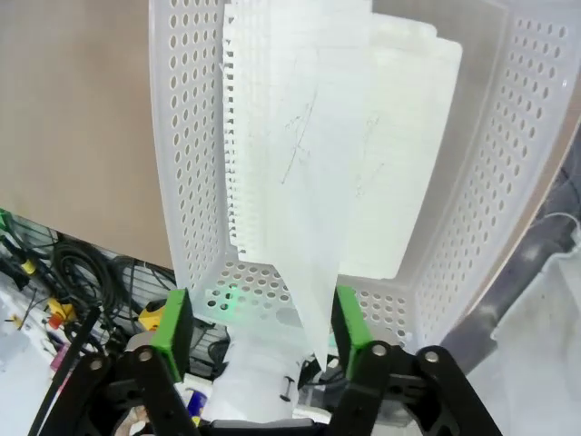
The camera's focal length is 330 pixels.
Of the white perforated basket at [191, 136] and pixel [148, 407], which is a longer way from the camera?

The white perforated basket at [191, 136]

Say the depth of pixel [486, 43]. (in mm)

165mm

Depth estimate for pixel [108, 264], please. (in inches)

24.3in

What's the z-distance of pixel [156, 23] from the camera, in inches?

5.3in

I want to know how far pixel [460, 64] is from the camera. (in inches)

7.0in

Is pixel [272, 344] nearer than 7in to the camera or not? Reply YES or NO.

NO

